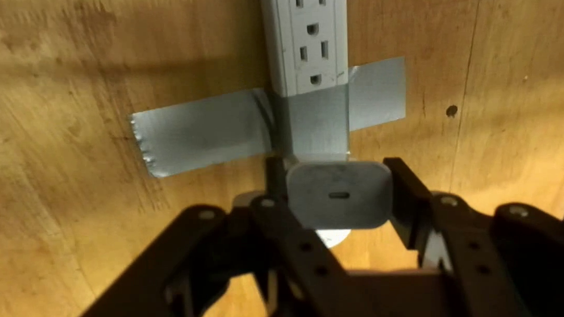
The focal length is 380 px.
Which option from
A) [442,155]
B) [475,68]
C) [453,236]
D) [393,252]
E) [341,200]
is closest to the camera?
[453,236]

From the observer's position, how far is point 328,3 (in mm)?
210

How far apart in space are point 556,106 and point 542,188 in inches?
3.39

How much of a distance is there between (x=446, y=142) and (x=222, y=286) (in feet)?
0.820

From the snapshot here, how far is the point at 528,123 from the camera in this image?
0.327 meters

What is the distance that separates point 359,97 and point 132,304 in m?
0.223

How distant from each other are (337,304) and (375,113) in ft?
0.737

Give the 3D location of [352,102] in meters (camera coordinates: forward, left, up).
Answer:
(0.273, -0.050, 0.039)

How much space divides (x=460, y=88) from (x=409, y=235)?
0.635ft

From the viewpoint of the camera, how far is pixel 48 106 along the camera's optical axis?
0.220 m

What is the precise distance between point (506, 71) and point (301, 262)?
28.1cm

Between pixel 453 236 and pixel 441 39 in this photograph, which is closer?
pixel 453 236

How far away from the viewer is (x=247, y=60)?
0.240 metres

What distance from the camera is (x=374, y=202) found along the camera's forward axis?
0.499 ft

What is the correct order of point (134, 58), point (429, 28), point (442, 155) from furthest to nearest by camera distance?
point (442, 155)
point (429, 28)
point (134, 58)

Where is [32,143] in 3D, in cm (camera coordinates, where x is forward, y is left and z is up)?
(22.7, 15.0, 0.9)

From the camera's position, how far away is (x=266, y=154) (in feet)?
0.896

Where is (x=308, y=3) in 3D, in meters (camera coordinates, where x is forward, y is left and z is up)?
(0.208, -0.014, 0.083)

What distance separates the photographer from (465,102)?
30.0 centimetres

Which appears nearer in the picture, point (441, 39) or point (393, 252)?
point (441, 39)

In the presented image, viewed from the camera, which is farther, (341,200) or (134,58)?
(134,58)

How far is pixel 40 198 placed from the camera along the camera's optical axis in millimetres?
243

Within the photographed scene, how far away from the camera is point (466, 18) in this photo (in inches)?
10.56
